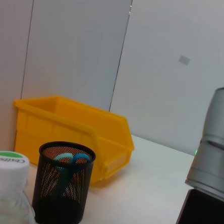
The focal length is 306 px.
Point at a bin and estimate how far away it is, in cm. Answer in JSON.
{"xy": [72, 131], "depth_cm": 55.9}
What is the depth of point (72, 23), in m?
0.69
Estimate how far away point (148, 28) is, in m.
0.90
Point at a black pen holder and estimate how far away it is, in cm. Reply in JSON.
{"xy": [60, 193], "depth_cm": 43.6}
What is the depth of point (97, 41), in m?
0.81
